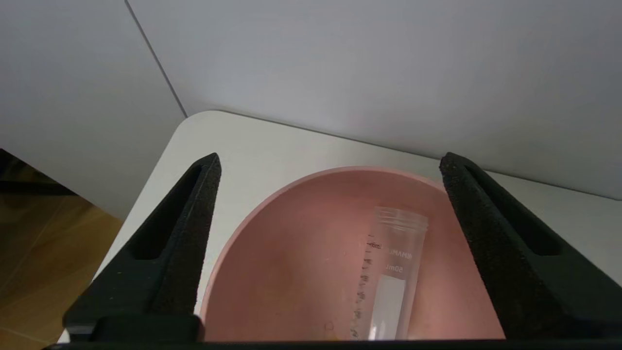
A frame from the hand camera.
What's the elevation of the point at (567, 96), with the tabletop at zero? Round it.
9 centimeters.

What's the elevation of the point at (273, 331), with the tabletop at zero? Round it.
2 centimeters.

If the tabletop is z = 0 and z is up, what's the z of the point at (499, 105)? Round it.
7 centimeters.

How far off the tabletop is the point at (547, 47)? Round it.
11 centimeters.

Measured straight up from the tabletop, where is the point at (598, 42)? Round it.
12 centimeters.

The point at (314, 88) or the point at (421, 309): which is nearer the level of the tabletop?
The point at (421, 309).

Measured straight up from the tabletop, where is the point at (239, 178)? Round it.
0 centimeters.

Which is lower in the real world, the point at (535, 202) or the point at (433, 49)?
The point at (535, 202).

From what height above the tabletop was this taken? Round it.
23 centimeters.

